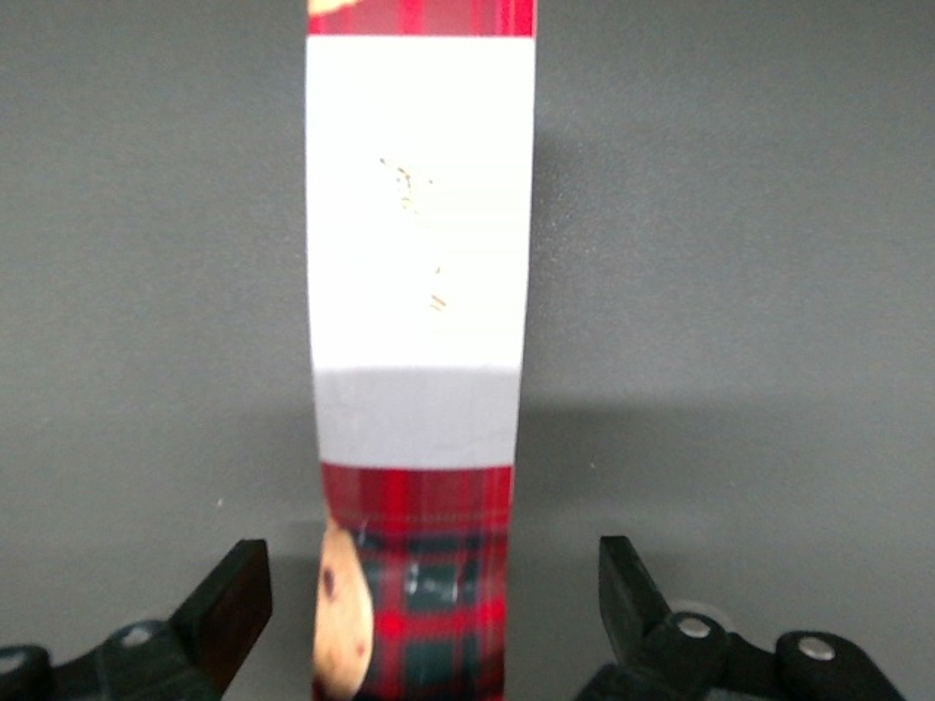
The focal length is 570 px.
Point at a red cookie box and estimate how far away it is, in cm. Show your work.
Pixel: (420, 292)
Endpoints: (310, 350), (522, 350)
Apparent size = 522 - 310 = 212 px
Physical size ~ 3.8 cm
Depth = focal length * physical size / apparent size = 570 * 3.8 / 212 = 10.2 cm
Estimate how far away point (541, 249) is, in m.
0.182
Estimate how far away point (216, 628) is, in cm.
11.9
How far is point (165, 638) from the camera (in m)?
0.103
